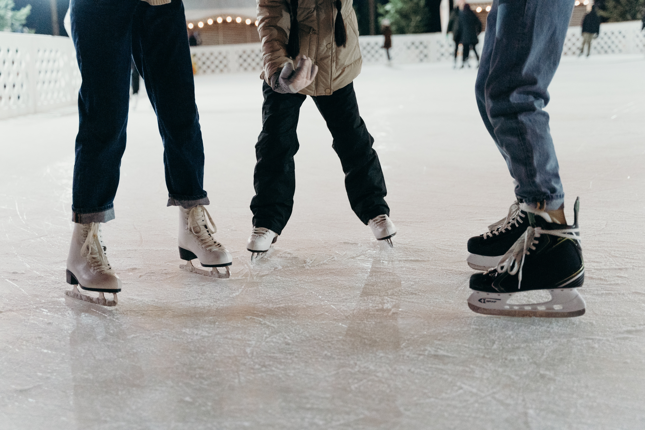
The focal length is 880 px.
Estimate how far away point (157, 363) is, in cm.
204.7
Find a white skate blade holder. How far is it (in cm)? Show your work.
Position in the image: (539, 310)
Opposite edges: (468, 305), (584, 305)
Apparent size = 584 − 468 = 116 px
Real size ≈ 29.3 cm
Depth = focal length × real size ÷ apparent size = 880 × 29.3 ÷ 116 = 222.3 cm
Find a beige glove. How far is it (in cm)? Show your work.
Position in the image: (295, 76)
Opposite edges: (273, 89), (315, 64)
Apparent size = √((315 − 273)² + (89 − 64)²) = 49 px
Real size ≈ 14.0 cm
Depth = focal length × real size ÷ apparent size = 880 × 14.0 ÷ 49 = 251.4 cm
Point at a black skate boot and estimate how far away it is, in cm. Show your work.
Position in the image: (535, 272)
Opposite edges: (477, 312), (579, 242)
Apparent size = √((579 − 477)² + (312 − 242)²) = 124 px
Real size ≈ 31.0 cm
Depth = focal length × real size ÷ apparent size = 880 × 31.0 ÷ 124 = 220.0 cm
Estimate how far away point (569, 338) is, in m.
2.099
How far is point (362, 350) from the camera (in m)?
2.075
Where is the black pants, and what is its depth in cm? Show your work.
Position in the image: (288, 145)
Opposite edges: (257, 160), (375, 153)
Apparent size = √((375 − 257)² + (160 − 153)²) = 118 px
Real size ≈ 38.4 cm
Depth = focal length × real size ÷ apparent size = 880 × 38.4 ÷ 118 = 286.4 cm
